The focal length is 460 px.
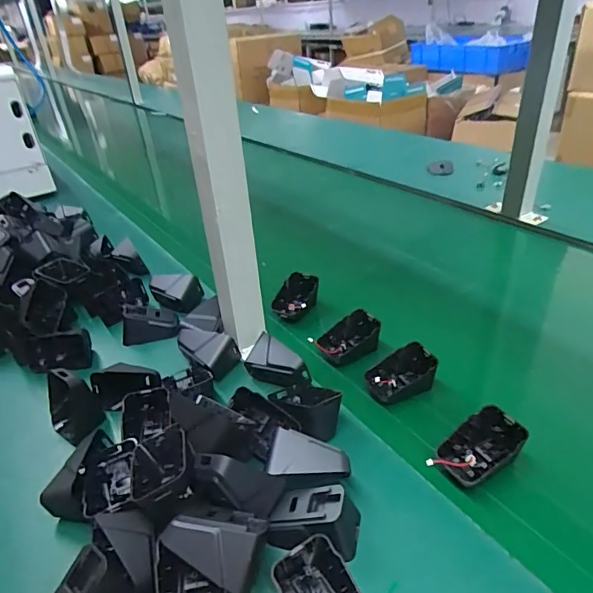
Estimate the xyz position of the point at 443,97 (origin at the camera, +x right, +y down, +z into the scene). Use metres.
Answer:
(0.658, -0.894, 2.083)

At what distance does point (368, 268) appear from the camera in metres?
0.749

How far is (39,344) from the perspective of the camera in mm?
537

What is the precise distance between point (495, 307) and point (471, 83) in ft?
6.155

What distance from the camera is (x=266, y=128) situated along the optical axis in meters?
1.379

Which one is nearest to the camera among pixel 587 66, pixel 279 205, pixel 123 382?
pixel 123 382

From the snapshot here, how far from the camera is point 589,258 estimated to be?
72.6cm

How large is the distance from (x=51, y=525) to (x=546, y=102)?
32.71 inches

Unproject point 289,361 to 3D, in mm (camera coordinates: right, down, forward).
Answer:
(-8, 68, 486)

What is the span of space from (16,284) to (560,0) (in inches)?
32.29

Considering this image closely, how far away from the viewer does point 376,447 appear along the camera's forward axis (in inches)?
17.03

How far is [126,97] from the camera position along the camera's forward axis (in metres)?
1.659

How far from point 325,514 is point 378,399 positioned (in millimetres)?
164

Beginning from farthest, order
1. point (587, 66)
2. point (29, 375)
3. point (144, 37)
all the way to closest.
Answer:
point (144, 37)
point (587, 66)
point (29, 375)

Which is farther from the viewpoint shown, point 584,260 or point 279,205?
point 279,205

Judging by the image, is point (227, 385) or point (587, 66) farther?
point (587, 66)

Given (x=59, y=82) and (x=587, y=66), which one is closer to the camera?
(x=587, y=66)

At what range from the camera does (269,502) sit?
1.161 feet

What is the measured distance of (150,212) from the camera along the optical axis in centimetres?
247.6

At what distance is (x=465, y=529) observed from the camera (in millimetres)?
358

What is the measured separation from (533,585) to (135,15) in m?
2.173

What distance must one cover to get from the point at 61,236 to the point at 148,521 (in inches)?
19.88

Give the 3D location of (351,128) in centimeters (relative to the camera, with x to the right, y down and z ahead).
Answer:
(16.4, -50.0, 137.9)
